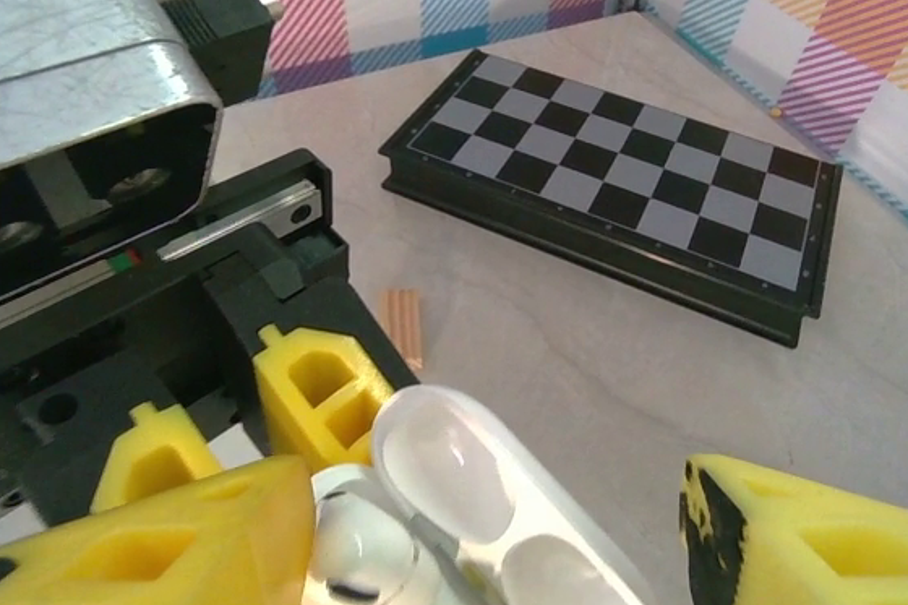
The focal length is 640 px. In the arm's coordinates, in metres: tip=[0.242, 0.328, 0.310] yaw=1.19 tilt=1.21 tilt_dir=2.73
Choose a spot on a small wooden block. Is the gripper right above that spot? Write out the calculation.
Small wooden block: pixel (399, 304)
Spot straight below the gripper: (490, 517)
Offset right in the image ≈ -0.043 m
Offset up in the image ≈ 0.247 m
Image right, in the arm's axes = (cos(yaw), sin(yaw)) = (cos(1.19), sin(1.19)) = (0.372, 0.928)
Image up, in the arm's axes = (-sin(yaw), cos(yaw)) = (-0.928, 0.372)
Move = offset right * image right + offset up * image up = -0.043 * (0.372, 0.928) + 0.247 * (-0.928, 0.372) = (-0.245, 0.052) m
Goal = tip + move = (0.242, 0.328) + (-0.245, 0.052) = (-0.003, 0.380) m
Length of the move = sqrt((-0.245)^2 + 0.052^2) = 0.250 m
Lined up (within 0.02 m)? 0.250 >= 0.02, so no
